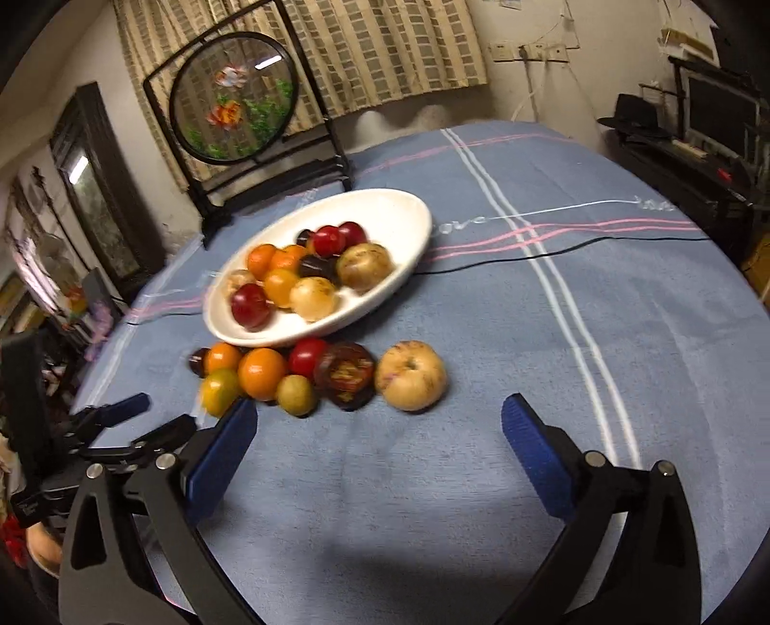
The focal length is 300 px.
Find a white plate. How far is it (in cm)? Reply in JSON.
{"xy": [394, 218], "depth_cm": 32.1}
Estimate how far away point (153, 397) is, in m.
0.252
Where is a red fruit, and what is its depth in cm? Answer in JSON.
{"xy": [327, 239], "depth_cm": 25.3}
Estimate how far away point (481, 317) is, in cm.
20.0
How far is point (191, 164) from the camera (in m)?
1.011
